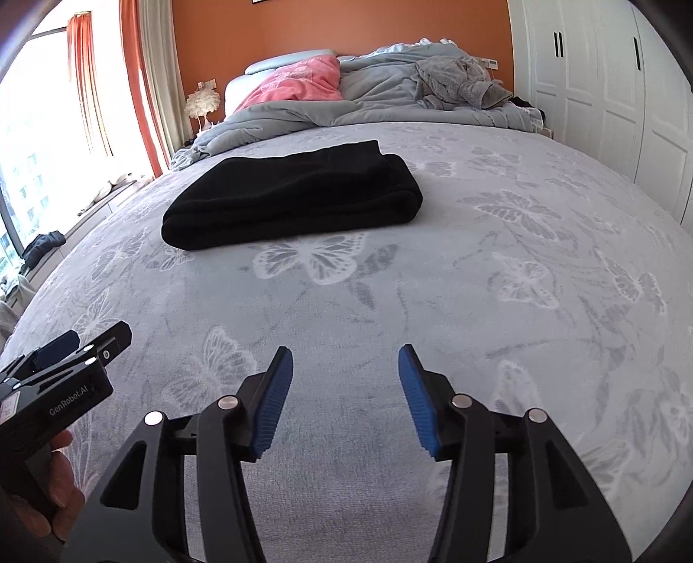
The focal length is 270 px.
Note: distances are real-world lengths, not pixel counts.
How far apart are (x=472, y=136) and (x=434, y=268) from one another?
28.92 inches

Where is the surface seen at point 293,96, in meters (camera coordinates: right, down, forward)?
(-0.225, -0.809, 0.950)

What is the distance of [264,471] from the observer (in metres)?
0.107

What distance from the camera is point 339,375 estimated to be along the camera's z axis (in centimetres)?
15.0

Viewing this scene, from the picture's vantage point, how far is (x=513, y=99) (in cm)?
145.4

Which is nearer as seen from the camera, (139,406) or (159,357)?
(139,406)

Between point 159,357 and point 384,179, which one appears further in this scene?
point 384,179

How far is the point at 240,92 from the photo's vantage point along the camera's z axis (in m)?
1.362

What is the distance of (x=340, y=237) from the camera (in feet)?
0.876

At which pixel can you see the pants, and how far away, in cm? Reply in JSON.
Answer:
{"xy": [295, 199], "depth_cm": 26.4}

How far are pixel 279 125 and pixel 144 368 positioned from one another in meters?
1.002

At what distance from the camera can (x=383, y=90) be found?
1.079 metres

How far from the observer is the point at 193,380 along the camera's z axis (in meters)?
0.152

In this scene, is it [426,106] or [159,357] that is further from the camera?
[426,106]

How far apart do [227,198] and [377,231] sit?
17.0 centimetres

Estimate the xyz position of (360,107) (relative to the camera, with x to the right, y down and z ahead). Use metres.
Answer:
(0.065, -0.744, 0.968)

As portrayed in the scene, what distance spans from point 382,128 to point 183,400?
92.3 centimetres

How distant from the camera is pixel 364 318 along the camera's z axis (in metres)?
0.182
